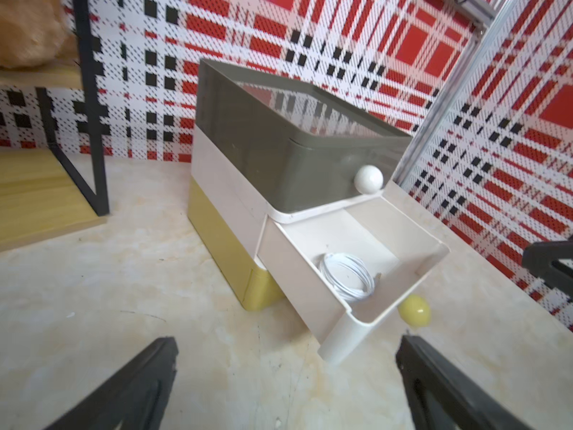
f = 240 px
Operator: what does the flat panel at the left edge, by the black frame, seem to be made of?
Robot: it looks like it's made of wood.
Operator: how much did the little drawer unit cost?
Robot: i can't tell its price from the photo.
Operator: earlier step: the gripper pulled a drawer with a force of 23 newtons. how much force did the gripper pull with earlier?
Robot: it pulled with 23 newtons.
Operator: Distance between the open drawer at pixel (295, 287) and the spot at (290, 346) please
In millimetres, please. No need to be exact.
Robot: 104
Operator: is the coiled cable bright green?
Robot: no, it's white.
